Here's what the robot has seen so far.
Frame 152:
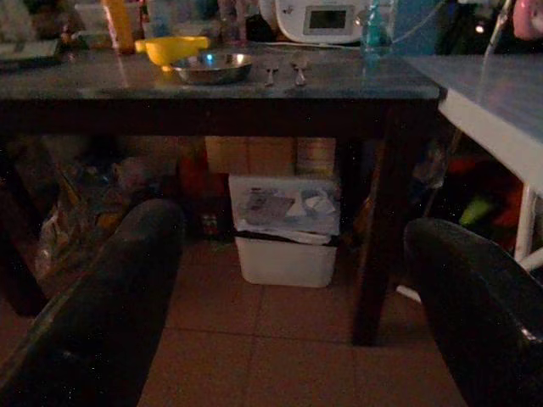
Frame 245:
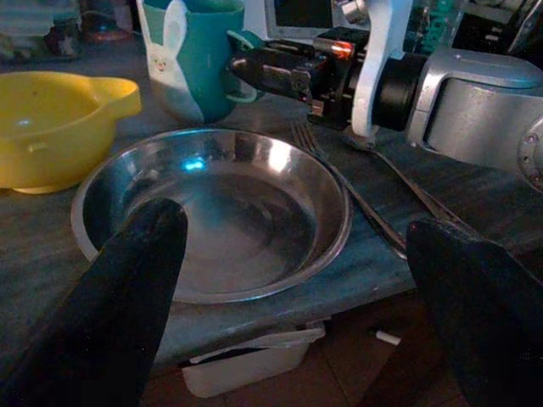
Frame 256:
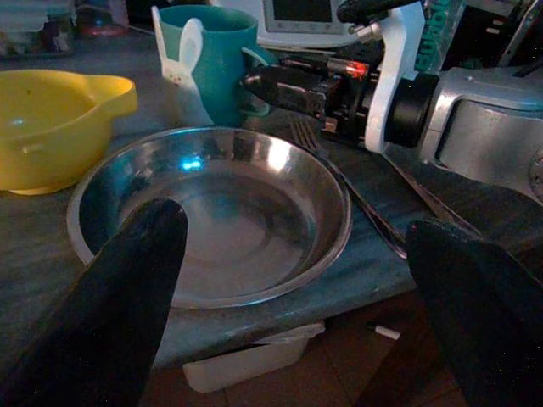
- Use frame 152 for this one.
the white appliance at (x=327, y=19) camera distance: 85 centimetres.
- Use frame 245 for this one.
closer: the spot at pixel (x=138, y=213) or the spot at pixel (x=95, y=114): The spot at pixel (x=138, y=213).
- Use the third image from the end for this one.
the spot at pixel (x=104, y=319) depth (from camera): 6 centimetres.
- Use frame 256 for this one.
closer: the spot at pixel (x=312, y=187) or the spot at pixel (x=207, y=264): The spot at pixel (x=207, y=264).
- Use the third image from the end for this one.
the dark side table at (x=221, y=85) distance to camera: 58 centimetres.
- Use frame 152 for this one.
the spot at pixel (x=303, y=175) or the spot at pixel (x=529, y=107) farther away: The spot at pixel (x=303, y=175).
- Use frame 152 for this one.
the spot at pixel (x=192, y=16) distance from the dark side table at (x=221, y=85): 66 centimetres.
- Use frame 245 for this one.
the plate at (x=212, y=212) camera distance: 23 centimetres.
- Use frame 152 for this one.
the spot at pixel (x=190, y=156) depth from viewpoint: 120 centimetres.
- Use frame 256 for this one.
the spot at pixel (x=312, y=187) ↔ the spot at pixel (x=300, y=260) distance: 6 centimetres.
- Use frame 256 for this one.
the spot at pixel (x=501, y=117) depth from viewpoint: 17 centimetres.
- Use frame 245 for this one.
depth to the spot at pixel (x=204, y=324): 17 centimetres.
